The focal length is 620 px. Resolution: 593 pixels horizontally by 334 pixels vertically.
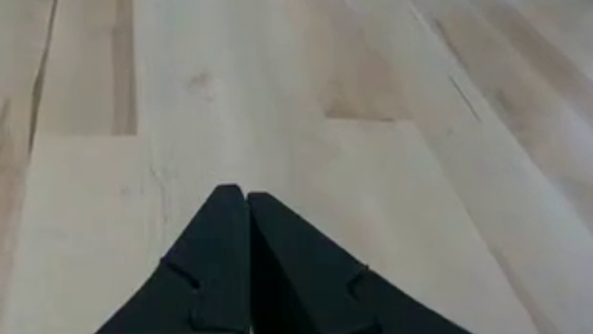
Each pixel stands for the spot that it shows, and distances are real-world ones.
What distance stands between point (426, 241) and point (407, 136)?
63mm

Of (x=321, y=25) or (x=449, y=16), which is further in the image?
(x=449, y=16)

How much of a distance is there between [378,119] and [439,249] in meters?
0.08

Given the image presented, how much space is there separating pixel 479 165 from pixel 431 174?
0.03m

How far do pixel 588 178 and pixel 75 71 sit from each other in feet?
0.78

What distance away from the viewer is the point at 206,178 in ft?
0.80

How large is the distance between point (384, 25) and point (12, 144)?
22.6cm

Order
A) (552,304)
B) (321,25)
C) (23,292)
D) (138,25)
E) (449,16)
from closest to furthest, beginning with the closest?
(23,292) → (552,304) → (138,25) → (321,25) → (449,16)

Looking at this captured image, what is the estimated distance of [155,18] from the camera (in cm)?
33.1

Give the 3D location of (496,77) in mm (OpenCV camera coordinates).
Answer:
(106, -49, 348)

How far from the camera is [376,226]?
24.5 centimetres

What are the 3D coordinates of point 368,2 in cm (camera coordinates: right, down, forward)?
(4.4, -10.3, 39.0)

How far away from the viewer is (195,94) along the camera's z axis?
0.937 ft

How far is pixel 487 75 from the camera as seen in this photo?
0.35 m

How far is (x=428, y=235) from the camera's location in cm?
24.7

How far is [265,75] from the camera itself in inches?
12.11

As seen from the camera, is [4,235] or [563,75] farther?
[563,75]

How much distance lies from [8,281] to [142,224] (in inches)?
1.96

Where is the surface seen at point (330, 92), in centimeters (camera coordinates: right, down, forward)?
(1.6, -3.7, 30.8)

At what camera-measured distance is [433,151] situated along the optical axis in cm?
28.7

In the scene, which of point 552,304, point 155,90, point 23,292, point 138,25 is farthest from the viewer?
point 138,25

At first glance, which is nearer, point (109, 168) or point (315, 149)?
point (109, 168)

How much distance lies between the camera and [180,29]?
1.071 ft
